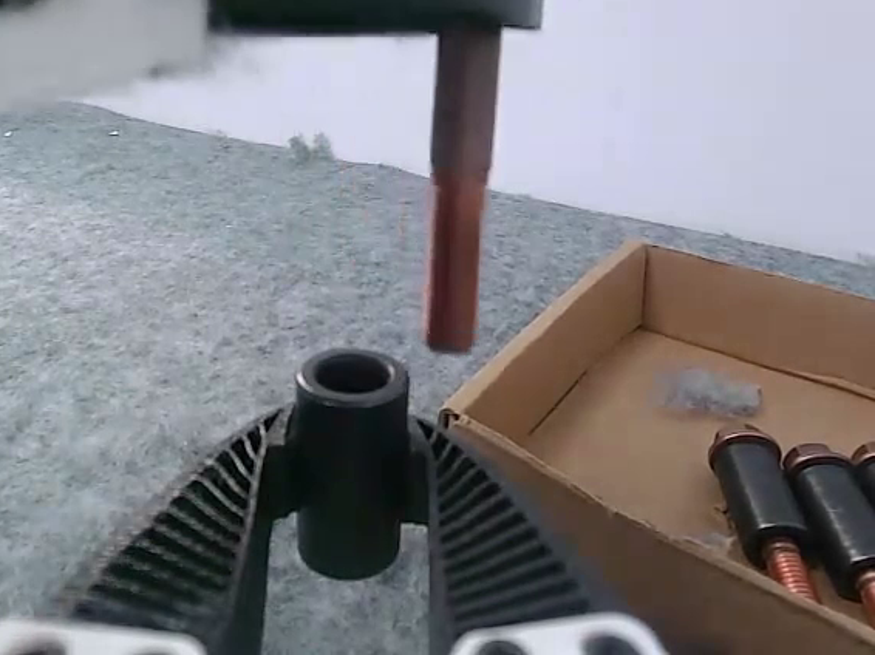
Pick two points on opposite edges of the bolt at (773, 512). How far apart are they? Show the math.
Real span: about 1.8 cm
Opposite edges: (735, 526), (796, 505)
Apparent span = sqrt((796 - 735)^2 + (526 - 505)^2) = 65 px
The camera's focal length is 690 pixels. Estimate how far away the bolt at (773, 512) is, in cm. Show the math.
Depth = focal length * real span / apparent span = 690 * 1.8 / 65 = 19.1 cm
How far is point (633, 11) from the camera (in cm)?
39.2
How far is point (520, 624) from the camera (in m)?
0.077
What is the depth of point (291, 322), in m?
0.310
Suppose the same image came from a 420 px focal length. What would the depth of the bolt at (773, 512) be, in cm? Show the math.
Depth = focal length * real span / apparent span = 420 * 1.8 / 65 = 11.6 cm
